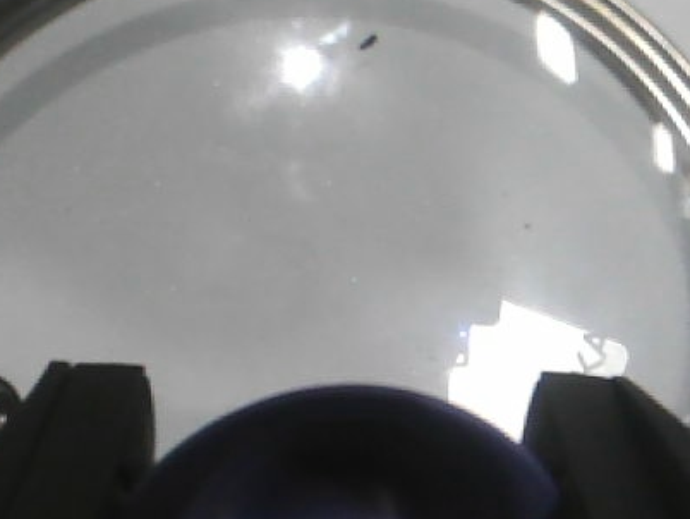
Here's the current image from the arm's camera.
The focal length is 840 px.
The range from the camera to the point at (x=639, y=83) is 15 cm.
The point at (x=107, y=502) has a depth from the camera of 9 cm.
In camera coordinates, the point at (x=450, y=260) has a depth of 16 cm.
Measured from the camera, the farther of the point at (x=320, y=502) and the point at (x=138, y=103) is the point at (x=138, y=103).
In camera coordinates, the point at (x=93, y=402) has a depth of 10 cm.
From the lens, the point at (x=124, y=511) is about 9 cm away.
